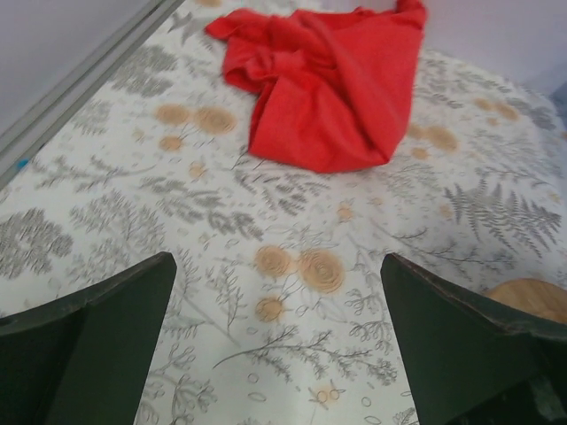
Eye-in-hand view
Which object, pixel (27,78) or pixel (391,62), has more distance to the camera?
Answer:
pixel (391,62)
Looking at this photo, what's the depth of pixel (391,335)? Report lengths in inches. A rough figure will do.
Answer:
10 in
Find the distance between pixel (27,78) and pixel (13,221). Report lengths in inches. A rough figure will do.
Answer:
6 in
Estimate how far from the lens pixel (67,274) is. Report lengths in inches. A rough figure will do.
Answer:
9 in
Is pixel (13,221) nearer to the camera than pixel (352,143), or the other way round?
Answer:
pixel (13,221)
From pixel (352,143), how far is pixel (391,335)? Report lengths in inches. A rough figure will do.
Answer:
7 in
How far from the camera would you say pixel (298,112) is? Report lengths in inches. A rough figure will do.
Answer:
14 in
